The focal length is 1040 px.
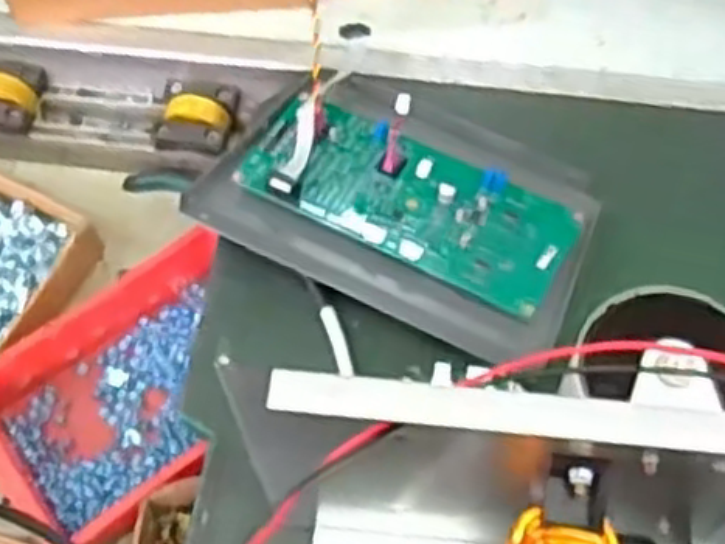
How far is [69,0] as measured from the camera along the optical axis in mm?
732

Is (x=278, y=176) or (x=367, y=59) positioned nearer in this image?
(x=278, y=176)

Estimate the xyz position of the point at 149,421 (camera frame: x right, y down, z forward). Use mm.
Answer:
(-142, 100, 699)

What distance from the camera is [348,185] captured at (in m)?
0.635

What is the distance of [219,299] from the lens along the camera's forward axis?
2.093ft

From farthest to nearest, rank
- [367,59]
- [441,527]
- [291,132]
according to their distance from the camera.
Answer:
[367,59] → [291,132] → [441,527]

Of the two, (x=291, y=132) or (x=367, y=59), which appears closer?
(x=291, y=132)

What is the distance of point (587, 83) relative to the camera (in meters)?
0.713

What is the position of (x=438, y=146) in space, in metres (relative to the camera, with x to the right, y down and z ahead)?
(0.048, -0.079, 0.655)

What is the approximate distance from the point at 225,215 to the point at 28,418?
0.682ft

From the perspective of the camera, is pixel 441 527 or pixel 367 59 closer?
pixel 441 527

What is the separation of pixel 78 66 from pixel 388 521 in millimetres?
424

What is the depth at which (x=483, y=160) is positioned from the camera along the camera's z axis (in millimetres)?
651

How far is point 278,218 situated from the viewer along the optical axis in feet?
2.073

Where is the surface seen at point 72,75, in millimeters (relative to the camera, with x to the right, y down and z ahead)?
(-219, -148, 780)

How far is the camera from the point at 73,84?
78.2 centimetres

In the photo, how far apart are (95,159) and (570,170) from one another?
350mm

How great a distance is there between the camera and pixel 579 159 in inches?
25.74

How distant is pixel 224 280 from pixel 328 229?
7.5 cm

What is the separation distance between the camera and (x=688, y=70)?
71.1 cm

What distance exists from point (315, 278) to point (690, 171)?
0.243 meters

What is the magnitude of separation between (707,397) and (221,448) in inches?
11.45

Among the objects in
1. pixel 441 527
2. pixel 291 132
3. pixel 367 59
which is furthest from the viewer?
pixel 367 59
